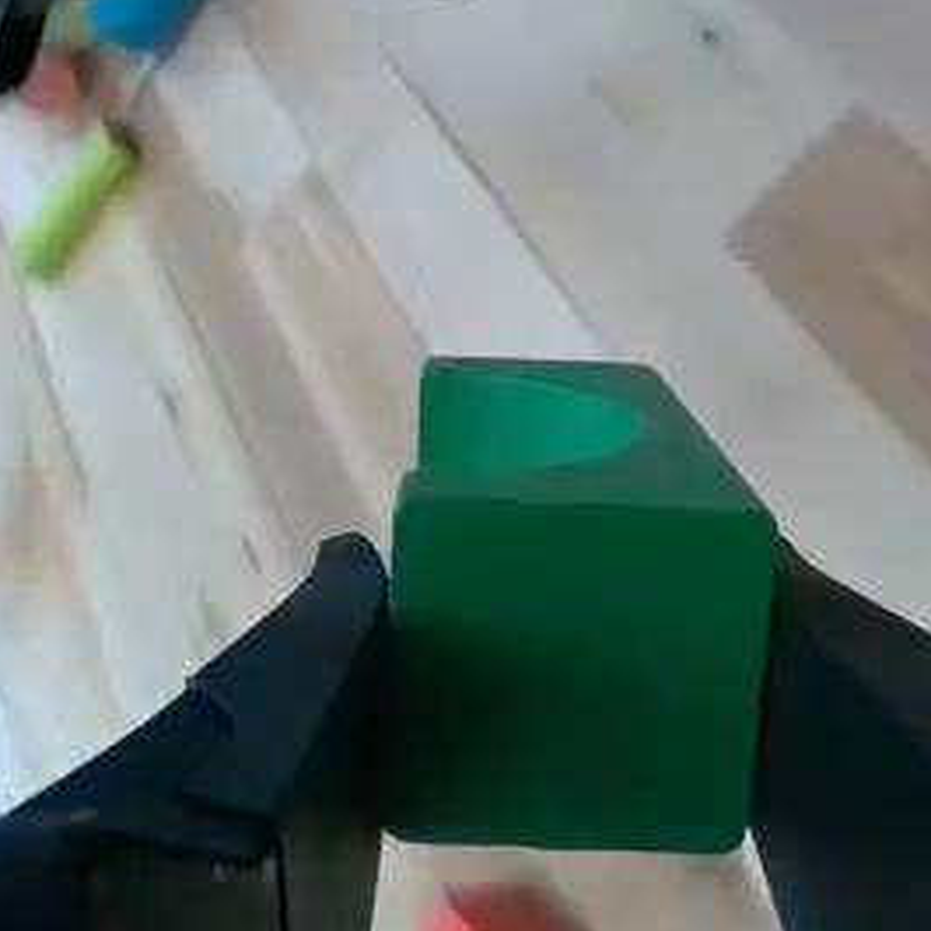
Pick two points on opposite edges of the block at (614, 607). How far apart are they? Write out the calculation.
True size ~ 2.9 cm
Endpoints: (394, 598), (769, 614)
Size in pixels = sqrt((769 - 394)**2 + (614 - 598)**2) = 375 px
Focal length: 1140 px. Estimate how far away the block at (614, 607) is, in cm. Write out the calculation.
Depth = focal length * true size / size in pixels = 1140 * 2.9 / 375 = 8.8 cm
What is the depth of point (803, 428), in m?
0.270
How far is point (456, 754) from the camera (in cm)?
8.9
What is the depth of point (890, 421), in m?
0.258
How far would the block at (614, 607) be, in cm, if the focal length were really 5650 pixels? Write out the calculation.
Depth = focal length * true size / size in pixels = 5650 * 2.9 / 375 = 43.7 cm
